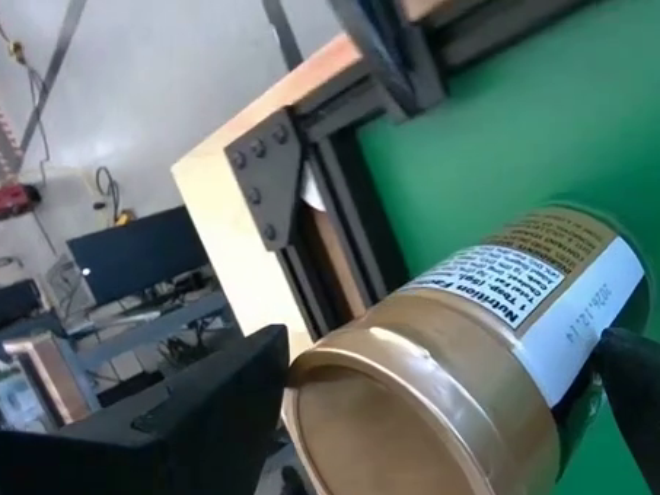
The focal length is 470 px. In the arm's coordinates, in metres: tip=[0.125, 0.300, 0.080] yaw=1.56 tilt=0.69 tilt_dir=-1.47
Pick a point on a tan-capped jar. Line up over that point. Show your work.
Tan-capped jar: pixel (466, 382)
Spot straight below the gripper: (566, 246)
Gap right in the image ≈ 0.018 m (as if seen from straight overhead; perspective puts the point's pixel left of the landing spot)
Gap up in the image ≈ 0.008 m (as if seen from straight overhead; perspective puts the point's pixel below the landing spot)
Image right, in the arm's axes = (cos(yaw), sin(yaw)) = (cos(1.56), sin(1.56)) = (0.011, 1.000)
Image up, in the arm's axes = (-sin(yaw), cos(yaw)) = (-1.000, 0.011)
Move = gap right * image right + gap up * image up = 0.018 * (0.011, 1.000) + 0.008 * (-1.000, 0.011) = (-0.008, 0.018) m
New position = tip + move = (0.125, 0.300) + (-0.008, 0.018) = (0.117, 0.318) m
Length of the move = sqrt((-0.008)^2 + 0.018^2) = 0.01970 m
Already lined up (within 0.02 m)? 0.01970 < 0.02, so yes
